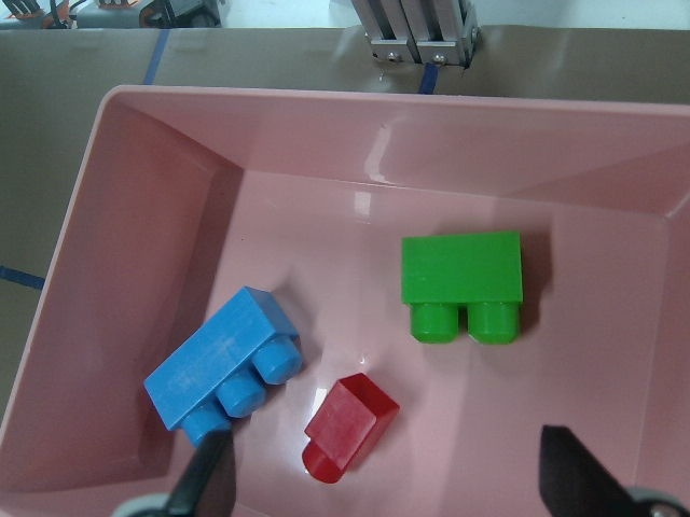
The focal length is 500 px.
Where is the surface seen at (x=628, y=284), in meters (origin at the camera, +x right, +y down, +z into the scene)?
(0.150, 0.014, 0.268)

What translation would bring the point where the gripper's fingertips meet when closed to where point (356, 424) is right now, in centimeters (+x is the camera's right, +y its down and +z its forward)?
(-0.7, 3.2, 10.9)

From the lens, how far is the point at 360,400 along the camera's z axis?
274mm

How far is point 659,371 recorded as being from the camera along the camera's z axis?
24.7 centimetres

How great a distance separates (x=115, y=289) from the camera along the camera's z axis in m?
0.317

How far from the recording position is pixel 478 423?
28.0cm

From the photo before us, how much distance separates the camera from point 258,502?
31.5 centimetres

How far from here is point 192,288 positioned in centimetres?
36.5

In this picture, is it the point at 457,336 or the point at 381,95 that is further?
the point at 457,336

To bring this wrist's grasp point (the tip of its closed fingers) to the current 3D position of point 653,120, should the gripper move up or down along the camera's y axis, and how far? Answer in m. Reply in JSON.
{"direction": "up", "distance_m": 0.111}

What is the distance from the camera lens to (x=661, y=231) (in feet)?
0.877

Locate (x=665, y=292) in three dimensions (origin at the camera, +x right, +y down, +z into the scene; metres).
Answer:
(0.164, 0.018, 0.258)

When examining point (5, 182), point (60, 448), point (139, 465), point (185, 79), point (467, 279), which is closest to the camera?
point (467, 279)

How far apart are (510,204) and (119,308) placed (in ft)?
0.829

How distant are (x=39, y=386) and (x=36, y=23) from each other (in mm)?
487

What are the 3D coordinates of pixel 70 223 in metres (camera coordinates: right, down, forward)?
(-0.156, -0.020, 0.283)

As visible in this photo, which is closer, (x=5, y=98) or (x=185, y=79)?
(x=185, y=79)

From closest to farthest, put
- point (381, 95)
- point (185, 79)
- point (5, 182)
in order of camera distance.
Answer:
point (381, 95)
point (185, 79)
point (5, 182)

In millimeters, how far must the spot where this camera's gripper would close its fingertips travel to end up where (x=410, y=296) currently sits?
123

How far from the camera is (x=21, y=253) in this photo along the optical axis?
44.1 centimetres

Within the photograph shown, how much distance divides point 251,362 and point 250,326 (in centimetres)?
2.2

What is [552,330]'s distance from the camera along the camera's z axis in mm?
276

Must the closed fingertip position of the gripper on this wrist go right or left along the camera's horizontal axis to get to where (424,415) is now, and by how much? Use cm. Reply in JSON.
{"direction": "right", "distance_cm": 3.3}

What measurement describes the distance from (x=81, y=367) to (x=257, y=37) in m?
0.275

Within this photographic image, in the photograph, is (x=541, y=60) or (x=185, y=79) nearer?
(x=541, y=60)

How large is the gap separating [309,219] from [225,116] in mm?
89

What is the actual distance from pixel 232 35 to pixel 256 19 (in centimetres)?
10.9
